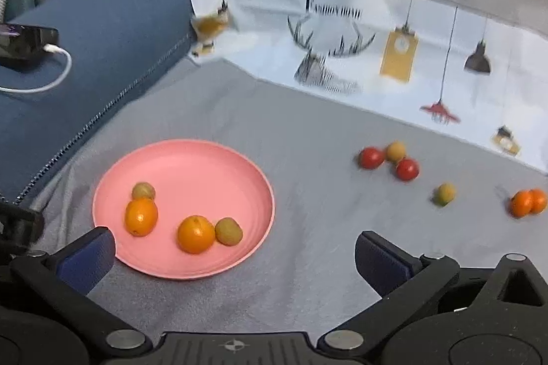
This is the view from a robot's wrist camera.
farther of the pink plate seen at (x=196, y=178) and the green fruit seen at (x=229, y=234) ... pink plate
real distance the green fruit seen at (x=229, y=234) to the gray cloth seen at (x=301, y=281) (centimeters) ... 9
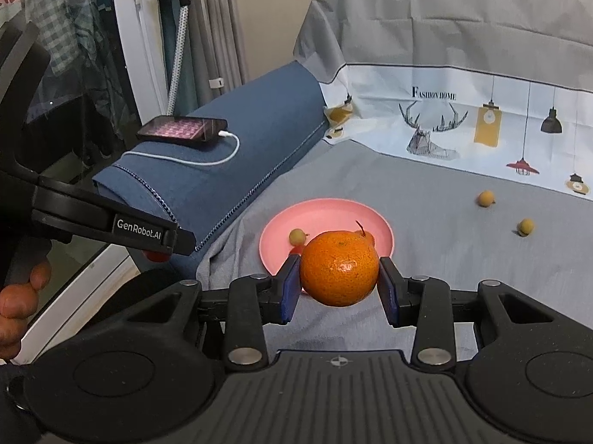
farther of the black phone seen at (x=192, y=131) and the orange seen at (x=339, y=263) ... black phone
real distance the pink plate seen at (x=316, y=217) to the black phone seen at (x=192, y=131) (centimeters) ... 25
